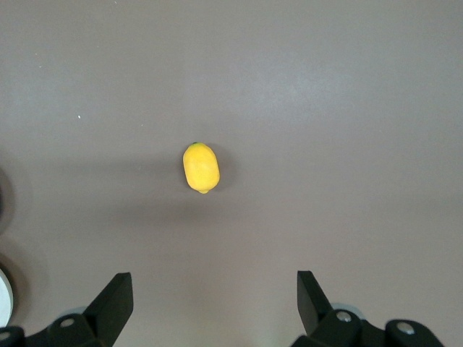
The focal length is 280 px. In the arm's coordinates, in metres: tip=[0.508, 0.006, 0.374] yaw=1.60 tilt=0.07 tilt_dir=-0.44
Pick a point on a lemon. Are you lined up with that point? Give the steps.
Lemon: at (200, 160)
Spot straight below the gripper: (231, 171)
Error right in the picture ≈ -0.052 m
Error up in the picture ≈ 0.028 m
Picture right, in the arm's axes = (cos(yaw), sin(yaw)) = (cos(1.60), sin(1.60)) = (-0.029, 1.000)
Picture up, in the arm's axes = (-sin(yaw), cos(yaw)) = (-1.000, -0.029)
Move = error right × picture right + error up × picture up = -0.052 × (-0.029, 1.000) + 0.028 × (-1.000, -0.029) = (-0.026, -0.053) m
Target = tip + move = (0.508, 0.006) + (-0.026, -0.053) = (0.482, -0.047) m
Length of the move = √((-0.026)² + (-0.053)²) = 0.059 m
Lined up (within 0.02 m)? 0.059 ≥ 0.02, so no
